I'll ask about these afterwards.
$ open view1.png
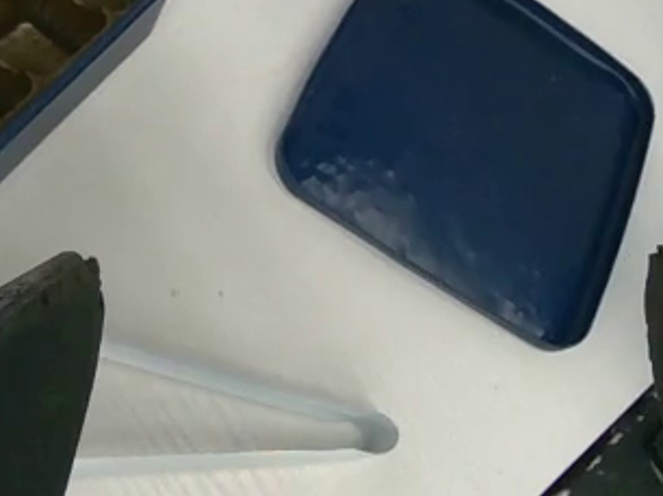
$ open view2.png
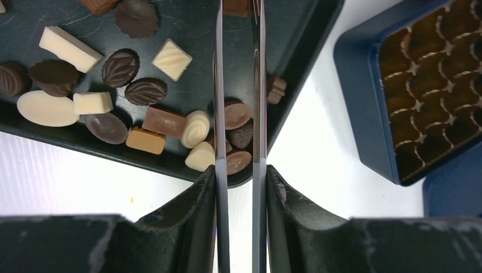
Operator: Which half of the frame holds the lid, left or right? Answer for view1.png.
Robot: Right.
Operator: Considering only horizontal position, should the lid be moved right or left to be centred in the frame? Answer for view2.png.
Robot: Left.
